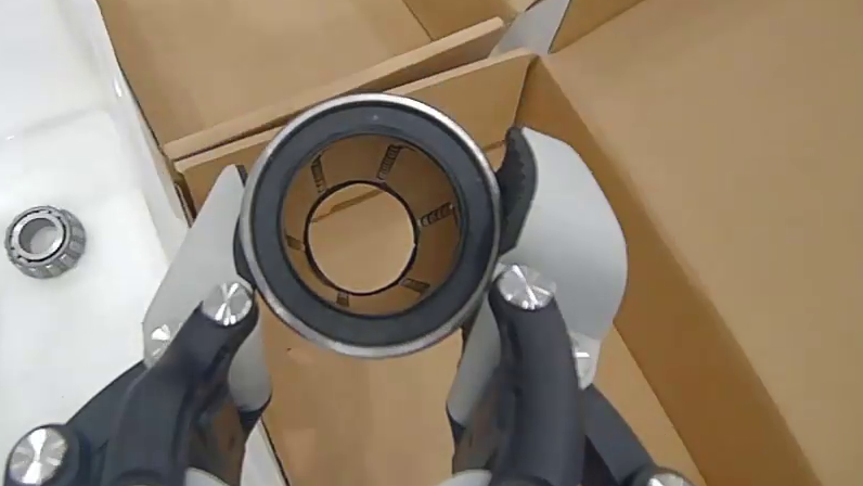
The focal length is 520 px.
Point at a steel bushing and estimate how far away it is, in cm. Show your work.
Pixel: (44, 241)
Opposite edges: (44, 205), (44, 277)
Apparent size = 277 - 205 = 72 px
Real size ≈ 3.7 cm
Distance = focal length · real size / apparent size = 520 · 3.7 / 72 = 26.7 cm
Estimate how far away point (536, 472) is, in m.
0.062
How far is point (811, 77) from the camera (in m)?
0.230
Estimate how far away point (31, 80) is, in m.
0.275
